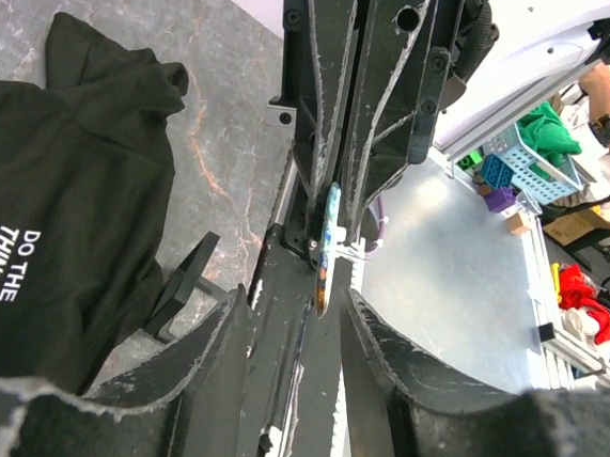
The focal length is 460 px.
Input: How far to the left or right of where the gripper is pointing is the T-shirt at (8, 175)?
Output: 22.6 cm left.
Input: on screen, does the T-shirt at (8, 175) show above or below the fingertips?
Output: Above.
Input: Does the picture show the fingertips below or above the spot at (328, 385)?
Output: Above.
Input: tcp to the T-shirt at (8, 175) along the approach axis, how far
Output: Approx. 18.9 cm.
